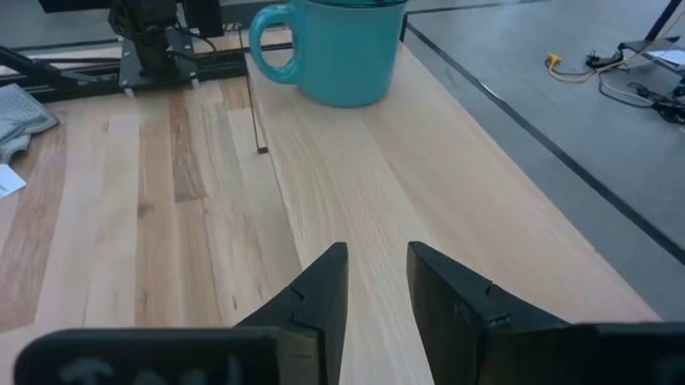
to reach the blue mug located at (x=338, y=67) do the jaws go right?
No.
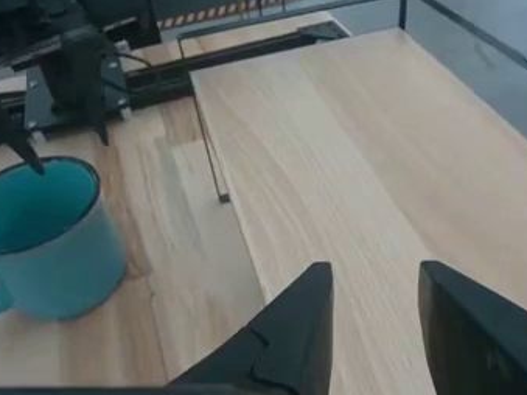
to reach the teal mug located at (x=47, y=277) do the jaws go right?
No.
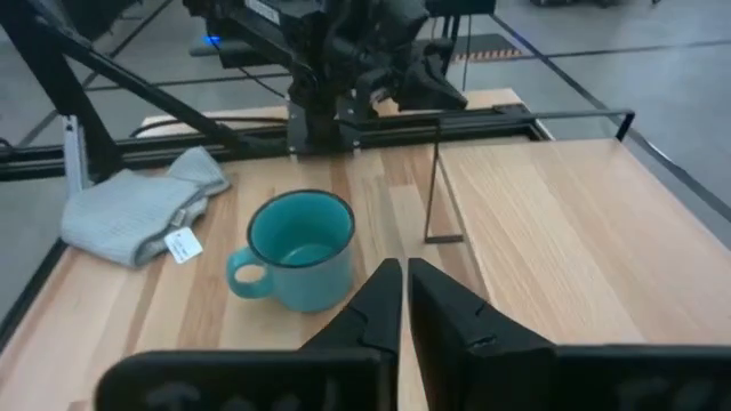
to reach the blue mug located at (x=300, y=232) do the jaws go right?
No.
